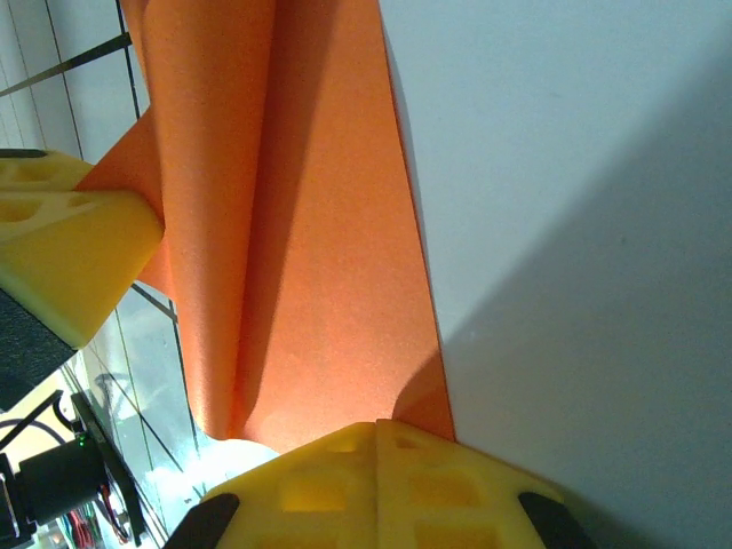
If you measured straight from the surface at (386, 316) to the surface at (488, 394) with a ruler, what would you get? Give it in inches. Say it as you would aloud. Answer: One inch
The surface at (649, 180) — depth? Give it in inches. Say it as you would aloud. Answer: Two inches
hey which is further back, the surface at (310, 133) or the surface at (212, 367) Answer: The surface at (212, 367)
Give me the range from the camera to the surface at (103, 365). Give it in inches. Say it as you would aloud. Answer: Fourteen inches
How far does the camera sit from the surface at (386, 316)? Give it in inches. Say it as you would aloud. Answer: Three inches
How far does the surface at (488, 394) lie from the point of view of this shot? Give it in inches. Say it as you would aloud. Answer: Three inches
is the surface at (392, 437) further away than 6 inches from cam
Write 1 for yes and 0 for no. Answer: 0
